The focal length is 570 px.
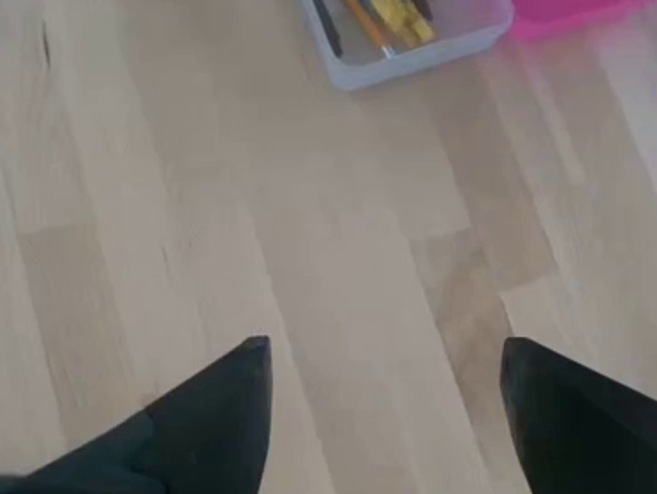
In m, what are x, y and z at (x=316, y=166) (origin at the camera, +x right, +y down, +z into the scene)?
(-0.008, -0.053, 0.382)

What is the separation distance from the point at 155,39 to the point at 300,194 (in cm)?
14.6

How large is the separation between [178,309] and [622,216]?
1.014 ft

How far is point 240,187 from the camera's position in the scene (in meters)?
0.37

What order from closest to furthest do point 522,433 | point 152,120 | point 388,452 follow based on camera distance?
point 522,433
point 388,452
point 152,120

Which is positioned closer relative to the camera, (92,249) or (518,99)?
(92,249)

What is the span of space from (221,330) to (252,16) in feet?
0.72

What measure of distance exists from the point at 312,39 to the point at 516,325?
240 mm

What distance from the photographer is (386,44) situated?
0.40 metres

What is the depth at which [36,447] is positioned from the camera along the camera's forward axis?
1.044ft

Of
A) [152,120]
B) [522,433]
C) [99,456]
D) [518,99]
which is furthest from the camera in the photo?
[518,99]

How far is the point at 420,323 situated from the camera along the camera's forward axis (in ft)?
1.19

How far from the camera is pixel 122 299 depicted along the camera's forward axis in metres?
0.34

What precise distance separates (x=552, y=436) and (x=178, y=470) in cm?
5.4

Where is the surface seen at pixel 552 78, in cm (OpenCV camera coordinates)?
(16.4, -12.3, 42.2)

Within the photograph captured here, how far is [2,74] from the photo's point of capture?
14.63 inches

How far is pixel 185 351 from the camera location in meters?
0.34

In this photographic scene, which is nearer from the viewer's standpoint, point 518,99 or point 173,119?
point 173,119

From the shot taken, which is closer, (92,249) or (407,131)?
(92,249)

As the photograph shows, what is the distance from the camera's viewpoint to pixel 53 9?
0.39 m

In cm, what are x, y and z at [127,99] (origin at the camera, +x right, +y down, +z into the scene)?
(-13.3, -9.7, 37.8)

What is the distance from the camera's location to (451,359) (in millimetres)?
361

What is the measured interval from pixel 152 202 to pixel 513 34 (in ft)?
0.93
